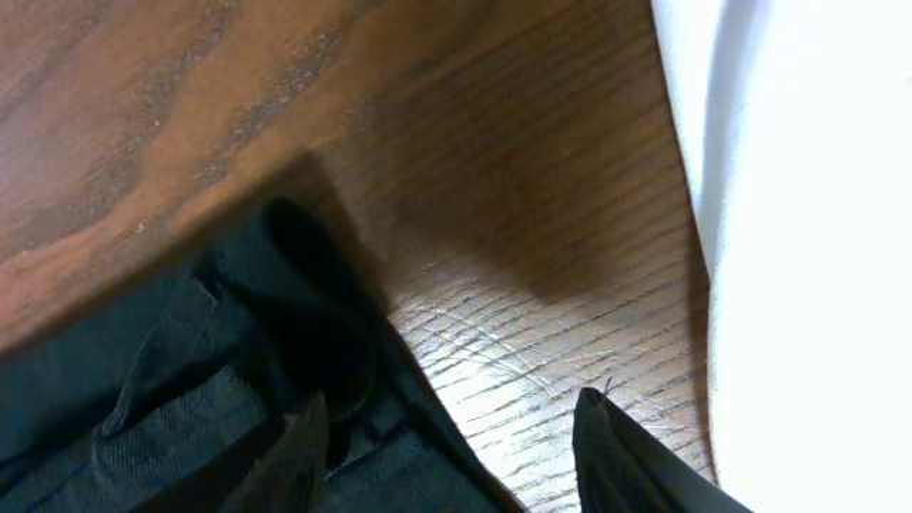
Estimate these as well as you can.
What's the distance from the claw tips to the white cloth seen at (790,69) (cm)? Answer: Distance is 10.2 centimeters.
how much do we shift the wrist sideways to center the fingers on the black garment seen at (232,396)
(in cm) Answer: I'd say 6.2 centimeters left.
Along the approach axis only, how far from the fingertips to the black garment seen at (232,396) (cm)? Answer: 2.9 centimeters more.
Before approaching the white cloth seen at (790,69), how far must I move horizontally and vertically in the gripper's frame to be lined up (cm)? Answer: It's 7.0 centimeters right and 6.7 centimeters up in the gripper's frame.
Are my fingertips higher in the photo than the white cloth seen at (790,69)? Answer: No.
